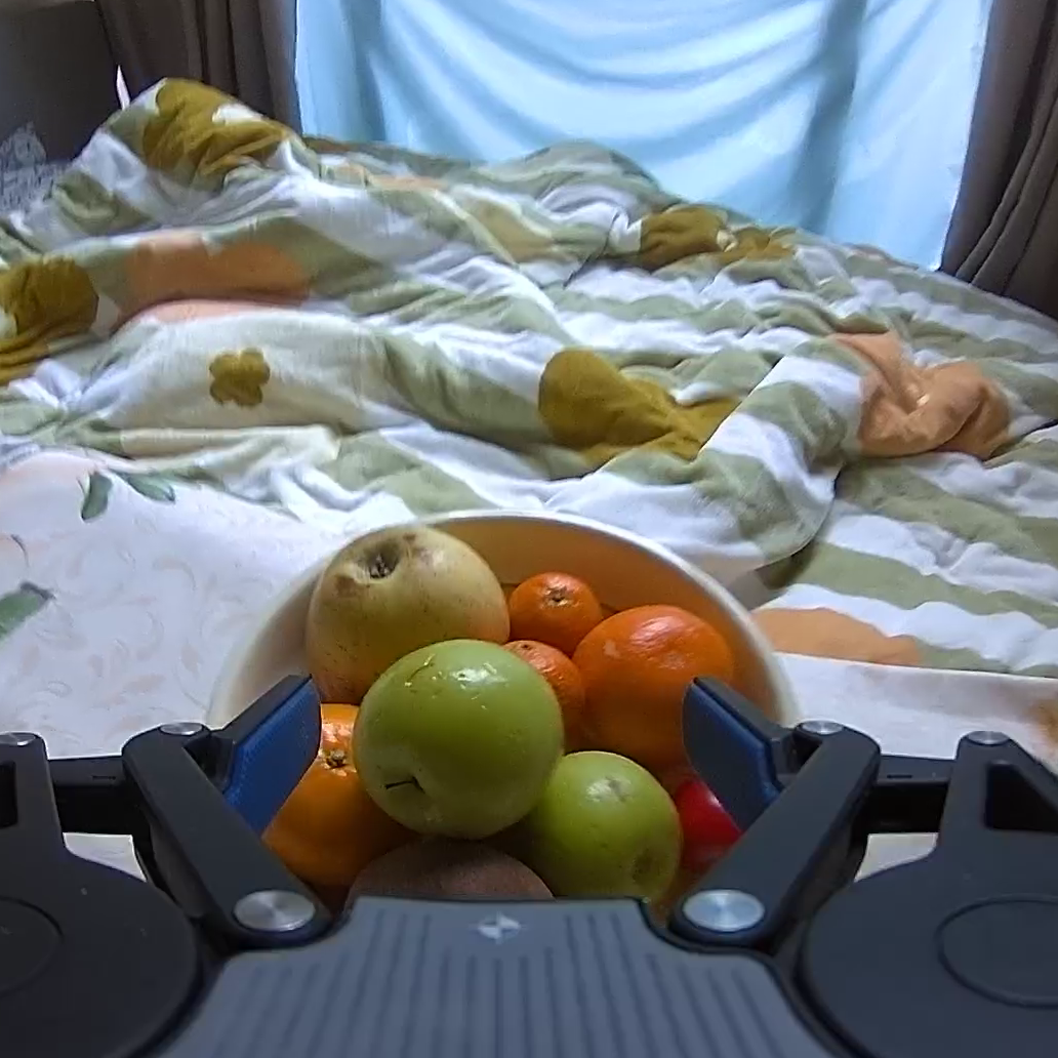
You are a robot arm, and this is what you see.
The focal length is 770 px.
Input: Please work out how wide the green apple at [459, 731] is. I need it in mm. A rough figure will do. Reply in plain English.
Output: The real-world width of the green apple at [459, 731] is close to 50mm.
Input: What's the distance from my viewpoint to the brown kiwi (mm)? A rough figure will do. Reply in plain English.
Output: From the lens, the brown kiwi is about 172mm away.
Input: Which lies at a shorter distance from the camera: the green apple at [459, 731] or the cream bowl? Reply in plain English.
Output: For the green apple at [459, 731] versus the cream bowl, closer to the camera is the green apple.
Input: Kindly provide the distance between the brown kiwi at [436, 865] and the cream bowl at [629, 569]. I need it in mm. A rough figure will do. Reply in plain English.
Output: The direct distance between the brown kiwi at [436, 865] and the cream bowl at [629, 569] works out to 152mm.
